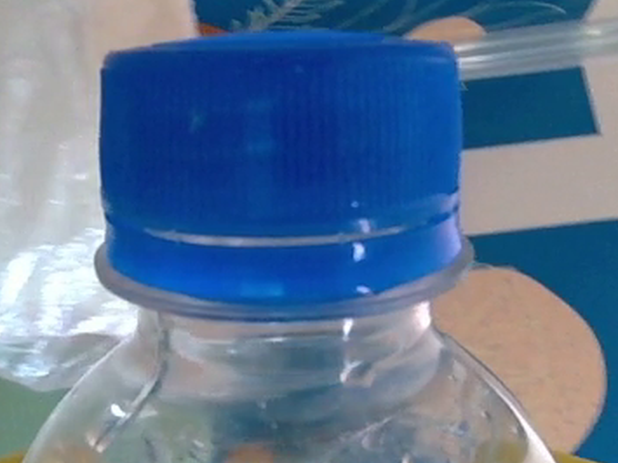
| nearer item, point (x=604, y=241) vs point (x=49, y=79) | Point (x=49, y=79) |
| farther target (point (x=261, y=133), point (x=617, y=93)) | Point (x=617, y=93) |
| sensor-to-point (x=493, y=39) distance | 88.1 centimetres |
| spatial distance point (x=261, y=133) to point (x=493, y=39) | 87.7 centimetres |
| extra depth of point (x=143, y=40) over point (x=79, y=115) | 23.9 centimetres |
